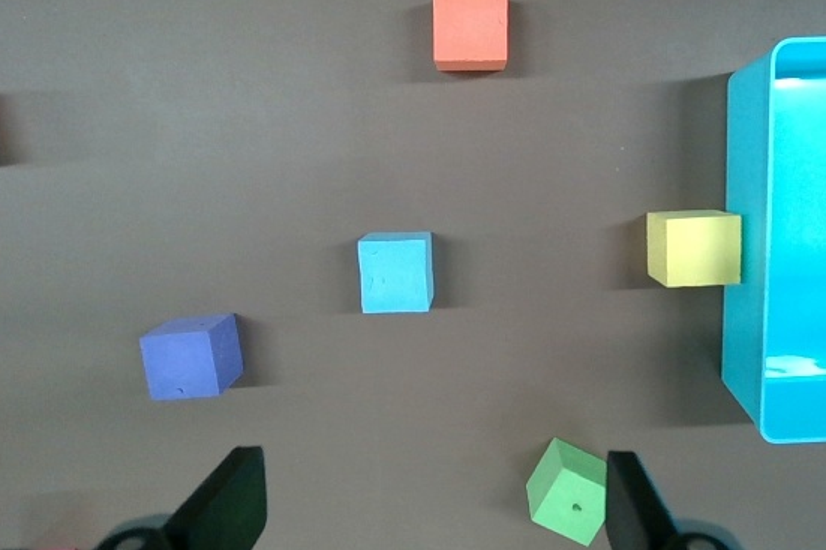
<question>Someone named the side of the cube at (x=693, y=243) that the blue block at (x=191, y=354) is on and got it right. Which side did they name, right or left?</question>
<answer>left</answer>
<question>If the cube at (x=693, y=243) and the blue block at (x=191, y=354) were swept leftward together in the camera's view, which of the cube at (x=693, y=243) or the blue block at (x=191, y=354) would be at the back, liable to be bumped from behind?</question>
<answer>the cube</answer>
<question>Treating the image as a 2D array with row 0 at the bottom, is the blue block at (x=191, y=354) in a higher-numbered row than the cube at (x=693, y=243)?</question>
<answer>no</answer>
